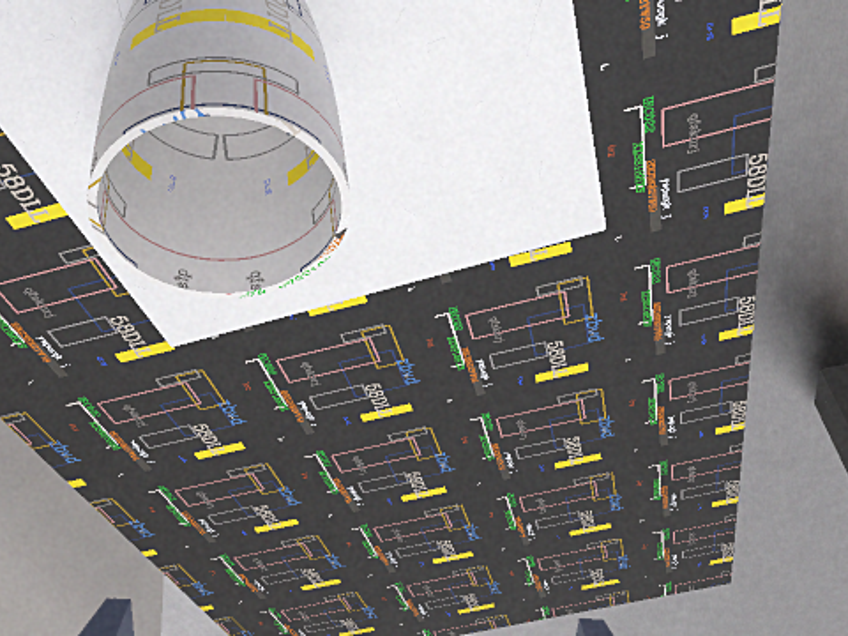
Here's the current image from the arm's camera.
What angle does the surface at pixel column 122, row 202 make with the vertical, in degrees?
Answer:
Around 1 deg
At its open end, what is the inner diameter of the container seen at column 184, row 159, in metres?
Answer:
Around 0.12 meters
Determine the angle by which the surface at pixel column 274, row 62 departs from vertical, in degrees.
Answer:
Around 1 deg
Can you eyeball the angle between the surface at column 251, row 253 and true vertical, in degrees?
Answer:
Around 1 deg
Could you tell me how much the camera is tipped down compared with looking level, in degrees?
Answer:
Around 39 deg
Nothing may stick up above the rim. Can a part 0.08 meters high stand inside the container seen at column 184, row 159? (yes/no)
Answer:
Yes
